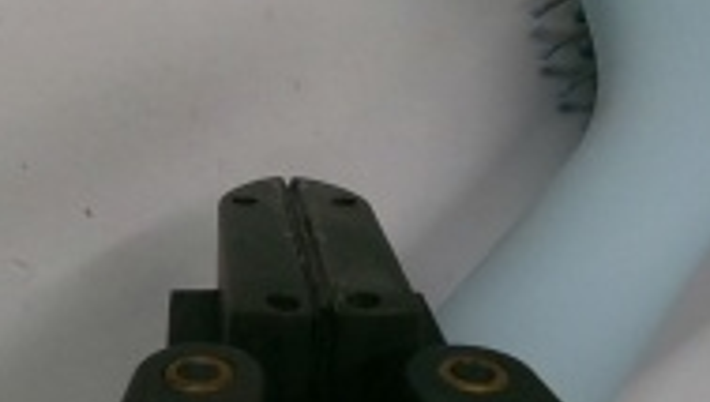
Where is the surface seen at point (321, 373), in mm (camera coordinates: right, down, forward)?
(-4, 17, 82)

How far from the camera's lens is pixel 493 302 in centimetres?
10.1

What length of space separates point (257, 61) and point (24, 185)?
43 mm

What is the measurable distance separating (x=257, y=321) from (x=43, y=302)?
0.169ft

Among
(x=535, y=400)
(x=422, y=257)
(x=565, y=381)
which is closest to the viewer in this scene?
(x=535, y=400)

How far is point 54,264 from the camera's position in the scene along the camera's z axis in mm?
118

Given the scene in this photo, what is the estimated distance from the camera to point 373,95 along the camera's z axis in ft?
0.451

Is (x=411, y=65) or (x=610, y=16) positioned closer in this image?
(x=610, y=16)

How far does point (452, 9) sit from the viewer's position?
145 mm

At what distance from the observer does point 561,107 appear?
144 mm

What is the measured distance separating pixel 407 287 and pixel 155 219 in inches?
2.05

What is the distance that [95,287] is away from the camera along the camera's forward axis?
0.118 meters

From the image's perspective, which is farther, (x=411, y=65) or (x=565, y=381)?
(x=411, y=65)

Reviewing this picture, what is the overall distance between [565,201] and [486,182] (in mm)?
23

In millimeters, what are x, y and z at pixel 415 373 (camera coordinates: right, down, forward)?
(5, 16, 75)

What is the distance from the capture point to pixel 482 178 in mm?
137

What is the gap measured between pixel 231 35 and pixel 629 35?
60 mm

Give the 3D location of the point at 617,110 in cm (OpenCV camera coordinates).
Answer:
(3.4, -1.2, 11.5)

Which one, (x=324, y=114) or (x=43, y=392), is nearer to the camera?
(x=43, y=392)

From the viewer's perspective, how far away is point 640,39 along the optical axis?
113 mm

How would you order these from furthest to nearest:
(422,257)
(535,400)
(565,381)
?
(422,257) > (565,381) > (535,400)

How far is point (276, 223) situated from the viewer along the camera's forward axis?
0.099 meters
